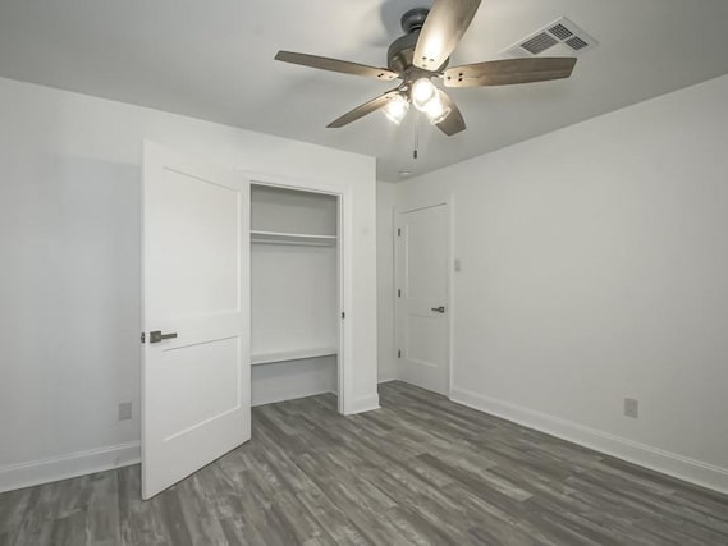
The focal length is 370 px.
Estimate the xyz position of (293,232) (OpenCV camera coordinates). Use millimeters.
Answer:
(-760, -444, 4035)

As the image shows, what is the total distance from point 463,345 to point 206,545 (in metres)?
2.79

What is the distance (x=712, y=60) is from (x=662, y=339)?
1692 millimetres

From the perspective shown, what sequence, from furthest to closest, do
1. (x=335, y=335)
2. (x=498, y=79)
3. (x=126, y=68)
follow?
1. (x=335, y=335)
2. (x=126, y=68)
3. (x=498, y=79)

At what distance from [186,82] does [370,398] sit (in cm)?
303

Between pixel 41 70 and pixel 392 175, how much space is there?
315 centimetres

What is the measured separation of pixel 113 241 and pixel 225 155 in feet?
3.44

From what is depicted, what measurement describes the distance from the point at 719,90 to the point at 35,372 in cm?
460

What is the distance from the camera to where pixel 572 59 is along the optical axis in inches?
58.1

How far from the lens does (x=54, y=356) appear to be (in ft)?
7.95

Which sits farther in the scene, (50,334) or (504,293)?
(504,293)

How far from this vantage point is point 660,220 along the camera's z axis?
250cm

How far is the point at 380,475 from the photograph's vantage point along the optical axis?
2.46 meters

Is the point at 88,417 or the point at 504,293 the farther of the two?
the point at 504,293

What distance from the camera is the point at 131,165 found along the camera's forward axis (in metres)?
2.66

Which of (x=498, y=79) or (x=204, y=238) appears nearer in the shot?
(x=498, y=79)

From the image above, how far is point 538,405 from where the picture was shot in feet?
10.5

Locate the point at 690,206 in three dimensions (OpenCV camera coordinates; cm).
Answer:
(209, -43, 238)

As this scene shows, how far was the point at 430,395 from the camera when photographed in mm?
4098

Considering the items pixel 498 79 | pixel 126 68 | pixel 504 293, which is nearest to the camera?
pixel 498 79

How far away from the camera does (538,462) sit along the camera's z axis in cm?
262

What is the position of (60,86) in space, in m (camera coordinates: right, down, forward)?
(-1.96, -1.21, 2.42)

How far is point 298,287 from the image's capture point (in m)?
4.07
